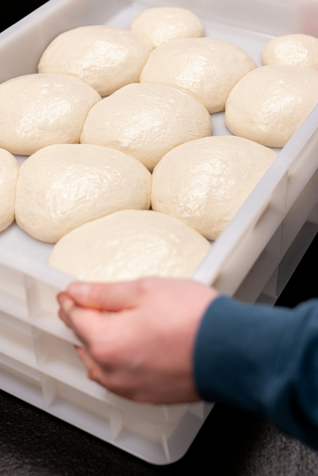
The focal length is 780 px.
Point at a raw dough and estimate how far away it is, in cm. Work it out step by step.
Location: (130, 248)
Endpoints: (51, 252), (209, 244)
Apparent size = sqrt((209 - 51)^2 + (252 - 244)^2) = 158 px
Physical size ≈ 13.0 cm
Depth = focal length * physical size / apparent size = 780 * 13.0 / 158 = 64.2 cm
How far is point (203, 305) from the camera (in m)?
0.511
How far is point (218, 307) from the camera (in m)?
0.507
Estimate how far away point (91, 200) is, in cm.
71.6
